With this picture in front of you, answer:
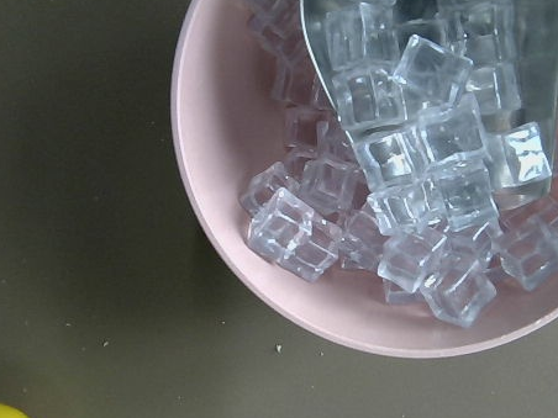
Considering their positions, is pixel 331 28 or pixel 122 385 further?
pixel 122 385

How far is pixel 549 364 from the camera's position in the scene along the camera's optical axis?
12.86 inches

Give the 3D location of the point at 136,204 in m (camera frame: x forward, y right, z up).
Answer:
(0.331, -0.080, 0.003)

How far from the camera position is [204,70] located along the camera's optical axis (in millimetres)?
243

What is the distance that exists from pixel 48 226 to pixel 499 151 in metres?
0.246

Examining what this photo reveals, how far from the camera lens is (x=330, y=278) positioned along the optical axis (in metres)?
0.270

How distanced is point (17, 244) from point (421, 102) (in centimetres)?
23.9

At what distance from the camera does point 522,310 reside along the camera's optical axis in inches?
9.34

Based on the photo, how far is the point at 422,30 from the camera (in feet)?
0.761

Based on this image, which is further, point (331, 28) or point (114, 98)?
point (114, 98)

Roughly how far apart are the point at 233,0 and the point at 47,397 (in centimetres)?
24.8

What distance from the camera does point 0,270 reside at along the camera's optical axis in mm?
336

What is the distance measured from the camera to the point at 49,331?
33.8 cm

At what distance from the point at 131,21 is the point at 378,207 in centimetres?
17.9

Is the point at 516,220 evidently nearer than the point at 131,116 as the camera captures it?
Yes

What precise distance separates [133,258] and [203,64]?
136 mm

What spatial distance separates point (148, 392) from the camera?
13.31 inches

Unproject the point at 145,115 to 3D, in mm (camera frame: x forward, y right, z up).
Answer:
(327, -74, 52)

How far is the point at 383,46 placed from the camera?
23.3 centimetres

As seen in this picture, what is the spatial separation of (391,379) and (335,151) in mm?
147

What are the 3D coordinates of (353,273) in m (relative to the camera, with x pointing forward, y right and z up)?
(0.274, 0.036, -0.031)
